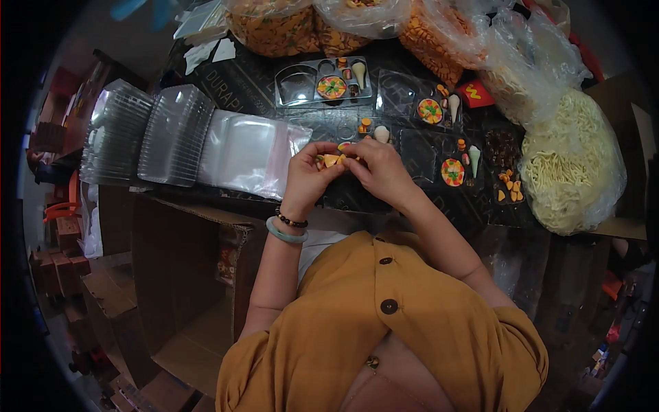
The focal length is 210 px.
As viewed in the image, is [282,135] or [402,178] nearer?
[402,178]

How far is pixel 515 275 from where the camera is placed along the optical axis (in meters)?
0.64

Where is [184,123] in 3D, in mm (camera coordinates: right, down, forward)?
(-301, -159, 302)

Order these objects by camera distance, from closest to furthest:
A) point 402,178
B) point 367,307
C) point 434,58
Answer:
point 367,307
point 402,178
point 434,58

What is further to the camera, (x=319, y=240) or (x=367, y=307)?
(x=319, y=240)

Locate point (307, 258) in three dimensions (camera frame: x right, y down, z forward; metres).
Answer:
(-0.077, 0.124, 0.481)

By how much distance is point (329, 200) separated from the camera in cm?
40.0

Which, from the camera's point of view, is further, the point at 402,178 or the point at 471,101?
the point at 471,101

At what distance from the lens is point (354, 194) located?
395 mm

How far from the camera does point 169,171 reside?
0.979 ft

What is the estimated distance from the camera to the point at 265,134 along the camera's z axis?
0.40 metres

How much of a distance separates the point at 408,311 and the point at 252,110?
0.46m

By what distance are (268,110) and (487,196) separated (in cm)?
51.6

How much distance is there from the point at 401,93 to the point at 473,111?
0.609 ft

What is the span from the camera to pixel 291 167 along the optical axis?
306mm

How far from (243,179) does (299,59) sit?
301 millimetres

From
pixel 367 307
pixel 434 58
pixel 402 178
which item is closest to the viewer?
pixel 367 307

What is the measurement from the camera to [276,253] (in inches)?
12.37

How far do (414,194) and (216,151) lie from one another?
1.302ft

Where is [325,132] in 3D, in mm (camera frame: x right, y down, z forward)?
(-28, -143, 394)

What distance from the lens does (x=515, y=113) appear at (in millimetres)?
347

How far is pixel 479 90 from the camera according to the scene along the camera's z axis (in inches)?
14.18

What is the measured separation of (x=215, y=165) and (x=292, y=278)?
285 millimetres
